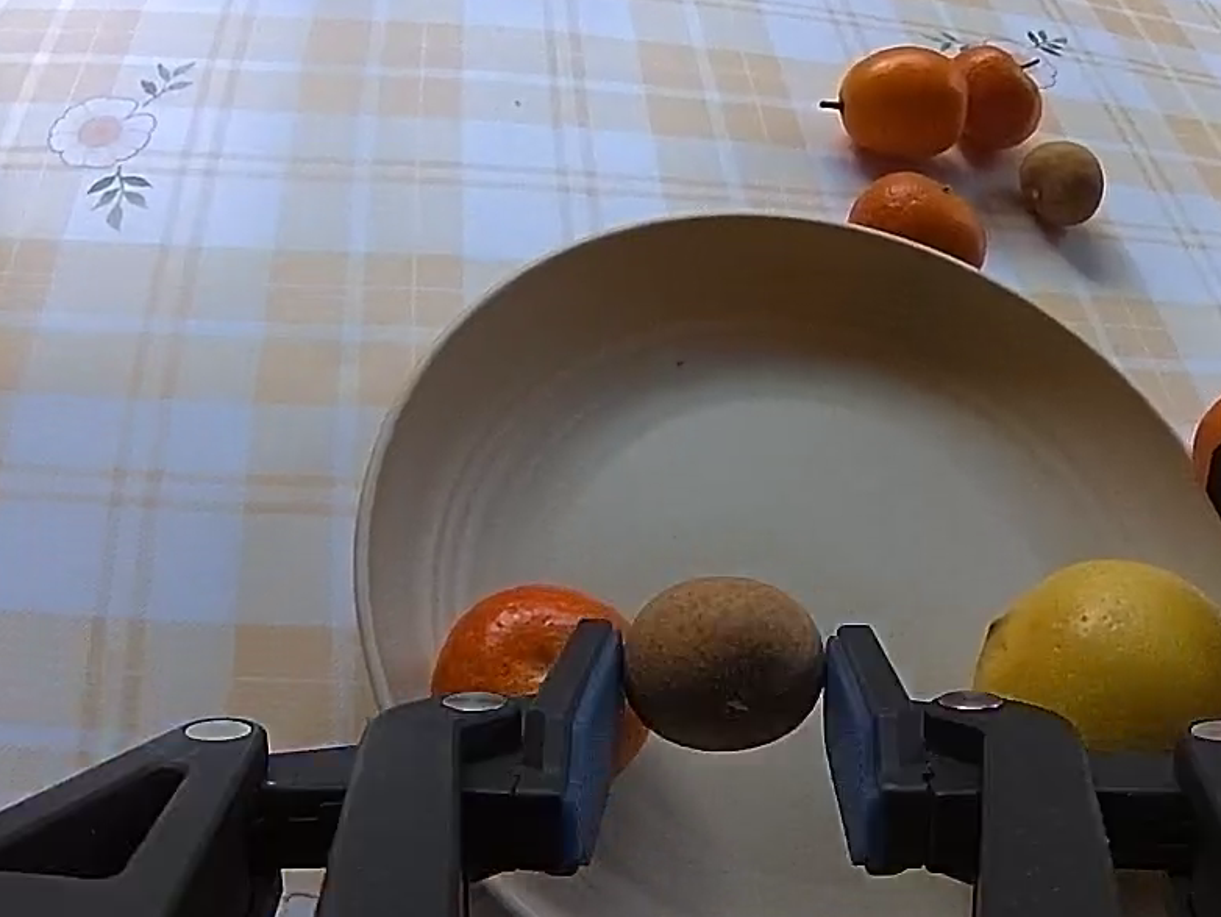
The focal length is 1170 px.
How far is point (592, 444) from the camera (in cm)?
25.9
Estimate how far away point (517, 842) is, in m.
0.095
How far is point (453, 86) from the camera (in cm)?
33.5
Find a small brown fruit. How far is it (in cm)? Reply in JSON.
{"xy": [725, 660], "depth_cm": 13.8}
